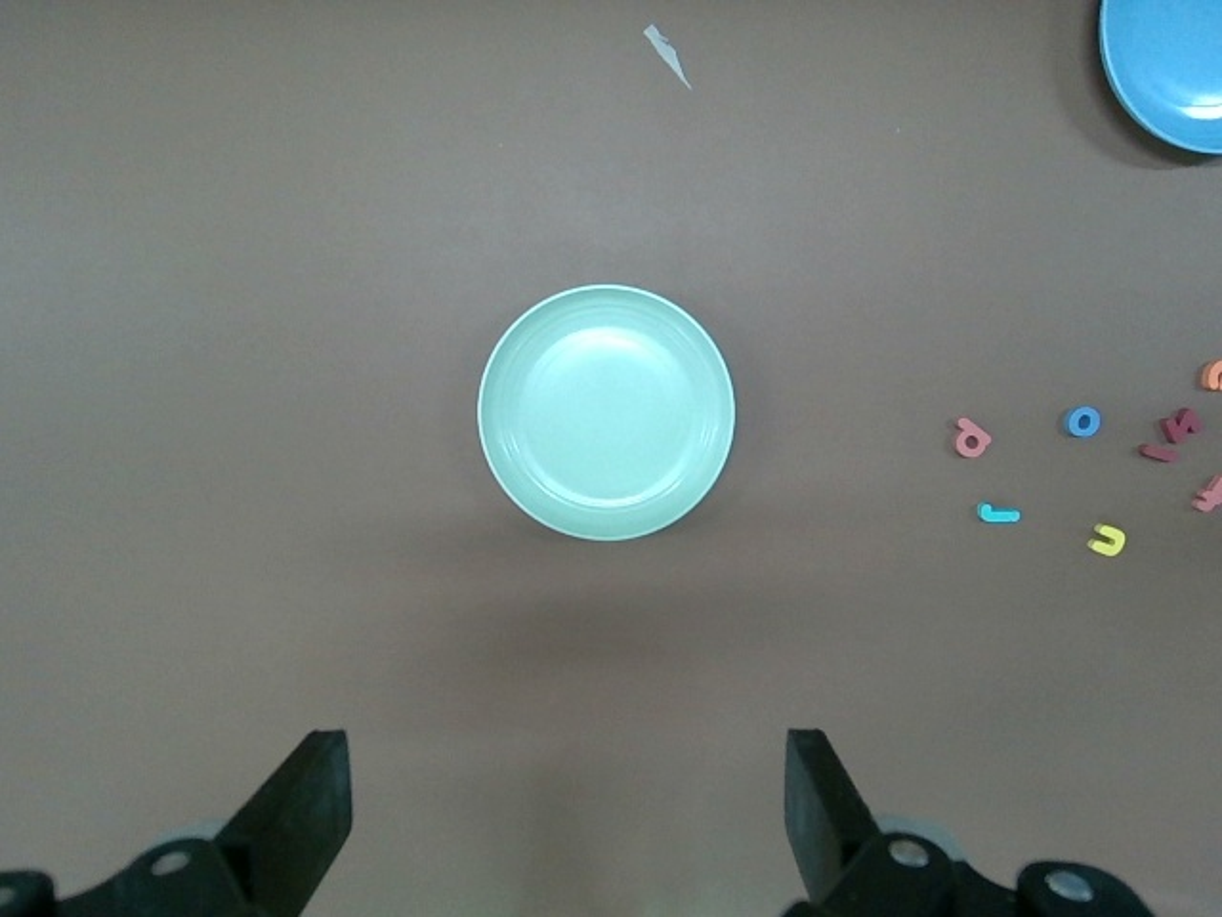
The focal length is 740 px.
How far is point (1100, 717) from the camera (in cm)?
63.6
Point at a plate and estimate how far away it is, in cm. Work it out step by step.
Pixel: (604, 390)
Opposite edges: (478, 412), (734, 412)
Size in the image = 734 − 478 = 256 px
Physical size ≈ 19.7 cm
Depth = focal length × physical size ÷ size in the image = 740 × 19.7 ÷ 256 = 56.9 cm
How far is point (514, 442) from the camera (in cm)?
58.7
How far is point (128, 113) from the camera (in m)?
0.558
